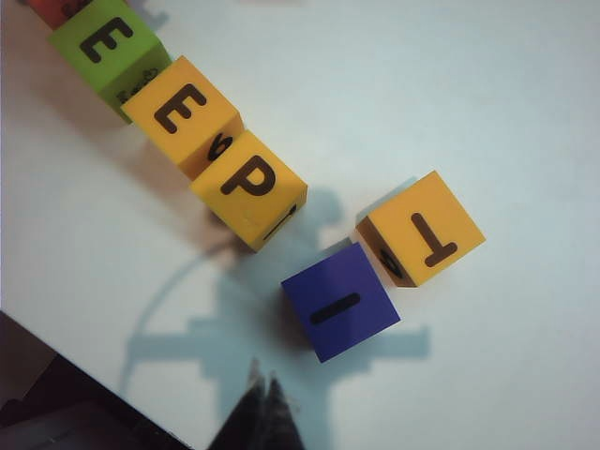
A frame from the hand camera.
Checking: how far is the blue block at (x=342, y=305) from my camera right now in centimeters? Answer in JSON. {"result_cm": 24.0}
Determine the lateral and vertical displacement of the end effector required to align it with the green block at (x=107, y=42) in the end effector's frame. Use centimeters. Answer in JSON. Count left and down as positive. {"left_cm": 11.5, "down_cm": -4.0}
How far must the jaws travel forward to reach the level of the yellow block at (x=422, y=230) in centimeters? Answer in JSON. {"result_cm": 14.9}
